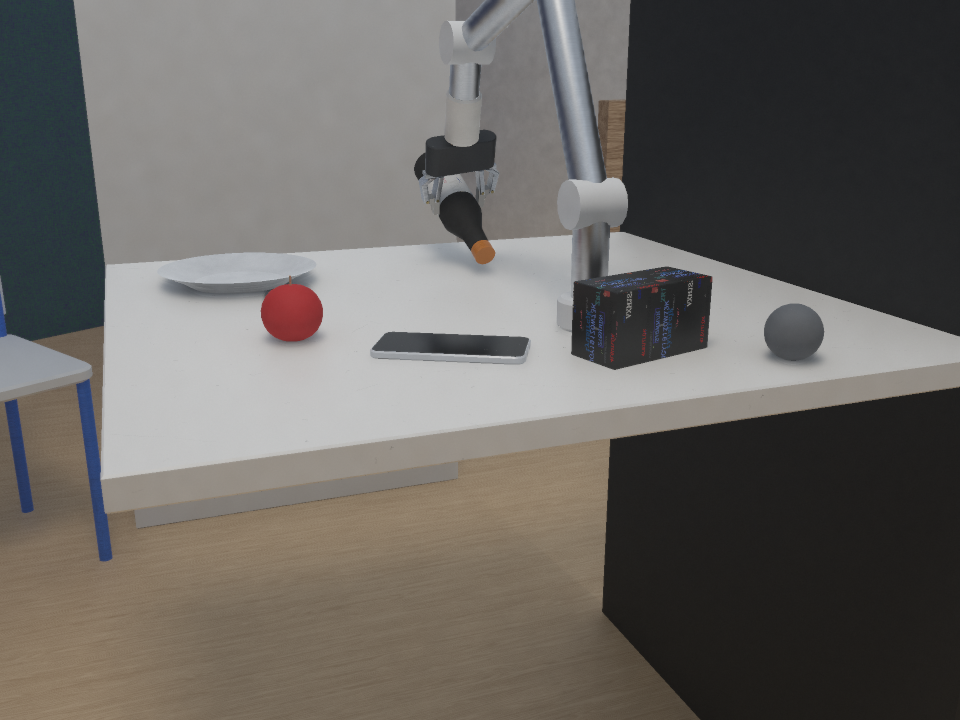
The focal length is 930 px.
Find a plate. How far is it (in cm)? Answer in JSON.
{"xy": [237, 271], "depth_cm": 131.6}
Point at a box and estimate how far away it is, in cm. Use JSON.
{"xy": [640, 316], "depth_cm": 89.8}
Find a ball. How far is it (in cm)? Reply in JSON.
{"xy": [793, 332], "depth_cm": 89.5}
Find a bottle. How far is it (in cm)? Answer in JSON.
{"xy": [460, 213], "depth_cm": 133.3}
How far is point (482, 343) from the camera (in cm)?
95.4
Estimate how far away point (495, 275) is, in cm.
131.3
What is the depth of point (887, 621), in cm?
115.9
